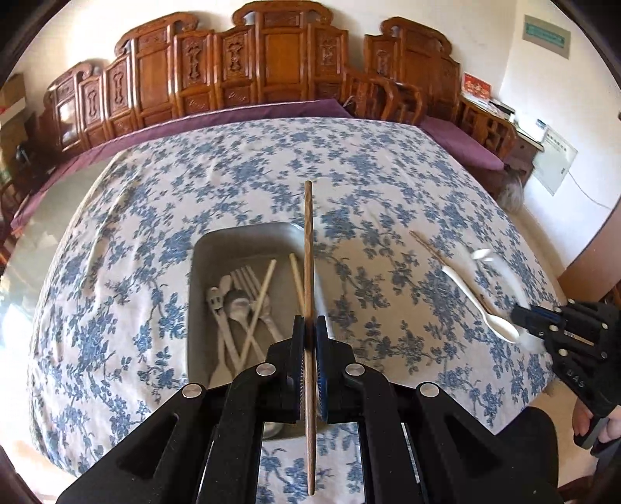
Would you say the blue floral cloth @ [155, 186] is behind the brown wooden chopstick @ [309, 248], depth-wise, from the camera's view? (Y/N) Y
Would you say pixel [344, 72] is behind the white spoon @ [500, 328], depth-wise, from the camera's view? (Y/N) Y
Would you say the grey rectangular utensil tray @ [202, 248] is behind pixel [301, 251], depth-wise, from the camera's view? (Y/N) N
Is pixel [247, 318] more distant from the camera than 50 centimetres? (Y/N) N
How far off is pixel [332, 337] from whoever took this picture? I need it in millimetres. 239 millimetres
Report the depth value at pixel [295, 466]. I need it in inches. 6.2 inches
